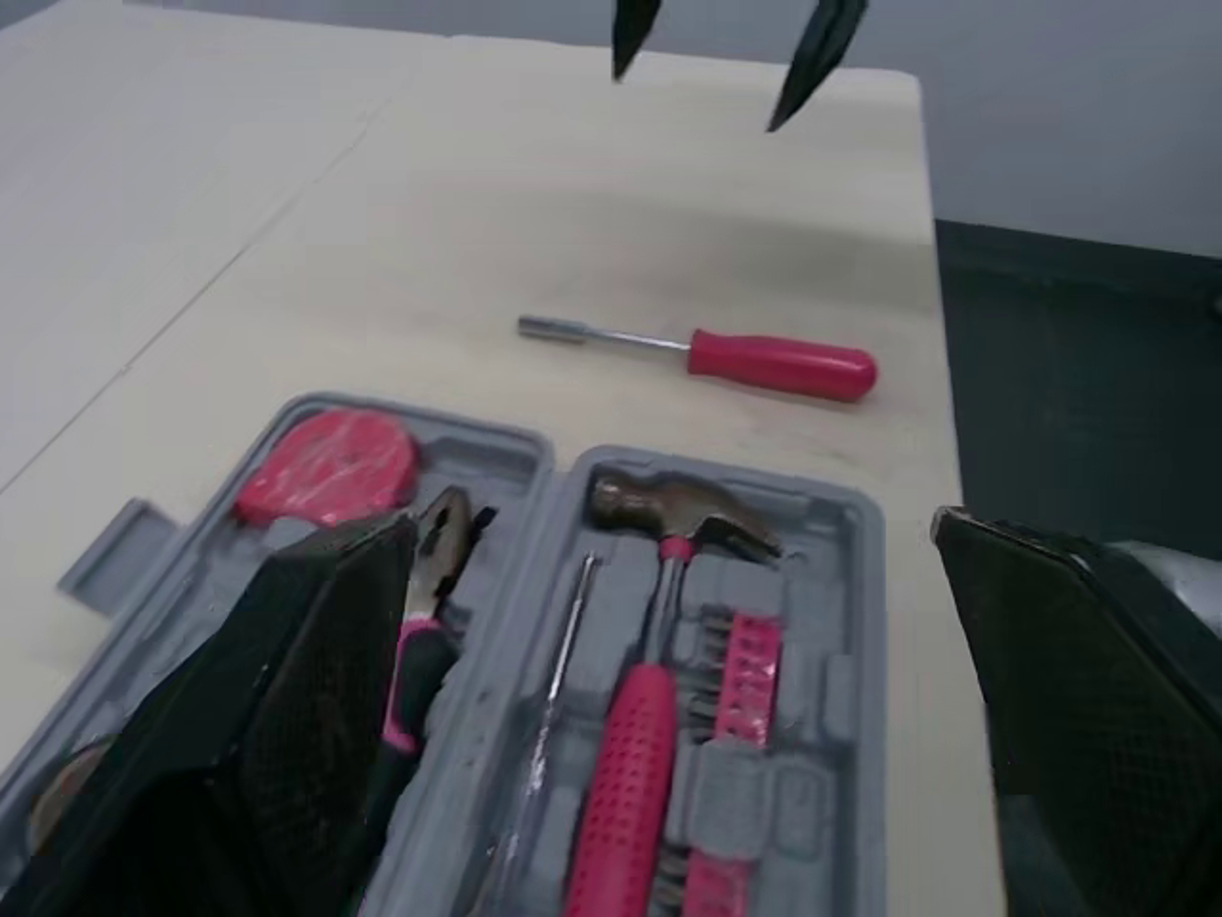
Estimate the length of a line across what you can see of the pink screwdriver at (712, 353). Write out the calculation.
Actual span ≈ 17.5 cm
Opposite edges: (517, 323), (876, 379)
Span in pixels = √((876 − 517)² + (379 − 323)²) = 363 px
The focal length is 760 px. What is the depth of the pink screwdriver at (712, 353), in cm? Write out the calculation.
Depth = focal length × actual span ÷ span in pixels = 760 × 17.5 ÷ 363 = 36.6 cm
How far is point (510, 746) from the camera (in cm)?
22.7
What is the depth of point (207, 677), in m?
0.06
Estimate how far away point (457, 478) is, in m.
0.32
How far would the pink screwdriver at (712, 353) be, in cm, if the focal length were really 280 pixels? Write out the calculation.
Depth = focal length × actual span ÷ span in pixels = 280 × 17.5 ÷ 363 = 13.5 cm
